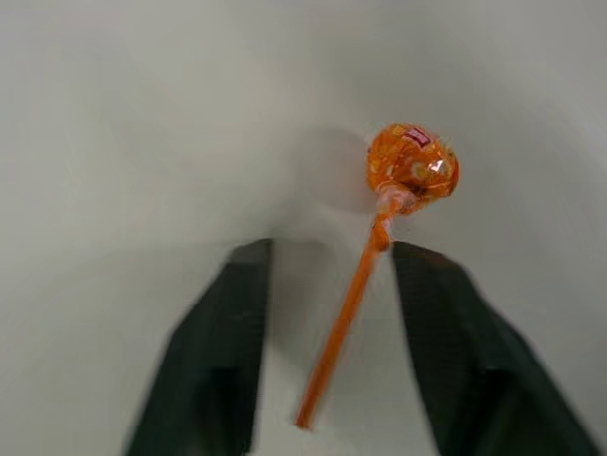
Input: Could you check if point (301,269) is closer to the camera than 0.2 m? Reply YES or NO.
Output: YES
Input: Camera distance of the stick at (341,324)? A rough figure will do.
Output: 0.10 m
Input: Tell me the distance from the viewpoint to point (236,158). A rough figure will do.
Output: 0.11 m
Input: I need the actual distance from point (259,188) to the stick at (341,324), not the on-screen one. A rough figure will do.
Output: 0.04 m
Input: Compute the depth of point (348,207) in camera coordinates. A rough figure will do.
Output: 0.12 m
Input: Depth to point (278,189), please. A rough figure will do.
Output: 0.11 m
